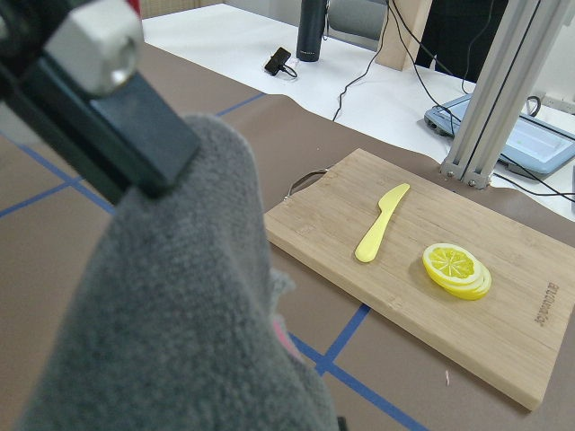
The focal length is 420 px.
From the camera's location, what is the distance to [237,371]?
0.092 meters

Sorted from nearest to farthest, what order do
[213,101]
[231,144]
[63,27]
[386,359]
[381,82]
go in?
[63,27]
[231,144]
[386,359]
[213,101]
[381,82]

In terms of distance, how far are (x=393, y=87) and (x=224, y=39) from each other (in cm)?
55.1

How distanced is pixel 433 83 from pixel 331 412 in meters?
1.214

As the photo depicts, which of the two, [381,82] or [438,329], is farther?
[381,82]

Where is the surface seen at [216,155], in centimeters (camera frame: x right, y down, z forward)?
(-2.0, -1.6, 11.6)

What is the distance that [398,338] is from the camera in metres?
0.401

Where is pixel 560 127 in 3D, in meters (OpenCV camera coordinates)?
(0.681, -0.216, 1.038)

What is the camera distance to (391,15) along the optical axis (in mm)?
1174

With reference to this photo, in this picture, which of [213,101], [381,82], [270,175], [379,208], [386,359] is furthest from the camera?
[381,82]

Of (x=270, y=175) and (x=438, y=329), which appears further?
(x=270, y=175)

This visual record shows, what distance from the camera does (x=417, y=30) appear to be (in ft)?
3.936

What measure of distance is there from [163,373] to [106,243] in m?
0.033

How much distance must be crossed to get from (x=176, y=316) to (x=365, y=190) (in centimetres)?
48.4

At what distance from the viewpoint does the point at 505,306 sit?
1.392 feet

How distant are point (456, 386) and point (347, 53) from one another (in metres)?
1.151

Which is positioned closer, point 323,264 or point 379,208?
point 323,264

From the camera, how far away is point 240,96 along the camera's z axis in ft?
2.534

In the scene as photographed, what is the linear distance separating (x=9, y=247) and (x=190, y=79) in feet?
1.579

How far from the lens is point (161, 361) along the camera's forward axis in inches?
3.46

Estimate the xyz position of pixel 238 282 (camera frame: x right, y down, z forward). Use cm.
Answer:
(-1.2, 1.7, 10.1)

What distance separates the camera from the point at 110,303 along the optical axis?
9.1cm

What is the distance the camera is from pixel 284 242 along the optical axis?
0.473m
